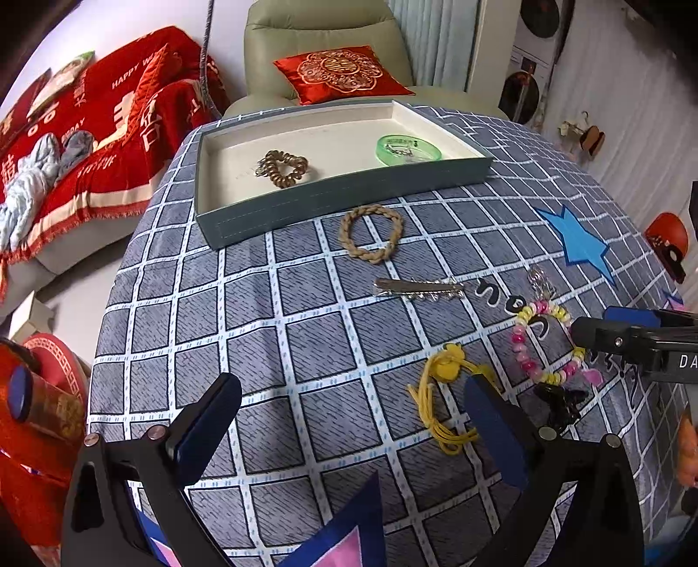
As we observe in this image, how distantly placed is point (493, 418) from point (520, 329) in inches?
3.98

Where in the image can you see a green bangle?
[408,149]

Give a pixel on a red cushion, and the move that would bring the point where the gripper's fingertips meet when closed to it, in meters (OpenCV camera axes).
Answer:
(340,74), offset (-0.040, -0.811, 0.563)

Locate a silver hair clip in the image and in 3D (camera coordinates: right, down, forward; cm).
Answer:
(419, 289), at (4.2, -0.6, 16.7)

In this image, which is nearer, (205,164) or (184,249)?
(184,249)

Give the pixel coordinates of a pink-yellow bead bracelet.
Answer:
(546, 344)

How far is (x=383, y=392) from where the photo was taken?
0.135 m

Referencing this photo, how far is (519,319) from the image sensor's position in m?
0.159

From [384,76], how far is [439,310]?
1009 mm

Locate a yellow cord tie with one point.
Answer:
(440, 393)

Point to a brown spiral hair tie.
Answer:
[282, 166]

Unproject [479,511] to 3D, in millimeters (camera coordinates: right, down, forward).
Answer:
(66, 111, 95)

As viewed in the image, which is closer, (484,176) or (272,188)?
(272,188)

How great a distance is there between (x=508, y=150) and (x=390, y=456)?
44.6 cm

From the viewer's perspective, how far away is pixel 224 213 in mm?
166

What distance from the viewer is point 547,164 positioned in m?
0.333

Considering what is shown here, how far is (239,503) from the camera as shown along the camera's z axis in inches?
3.84

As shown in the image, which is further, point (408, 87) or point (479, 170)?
point (408, 87)

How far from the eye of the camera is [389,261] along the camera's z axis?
0.609 feet

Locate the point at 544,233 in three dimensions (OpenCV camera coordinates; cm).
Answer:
(19.7, -6.7, 21.9)

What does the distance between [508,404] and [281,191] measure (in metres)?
0.181

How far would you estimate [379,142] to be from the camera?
25.9 centimetres

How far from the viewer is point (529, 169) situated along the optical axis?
0.998 feet
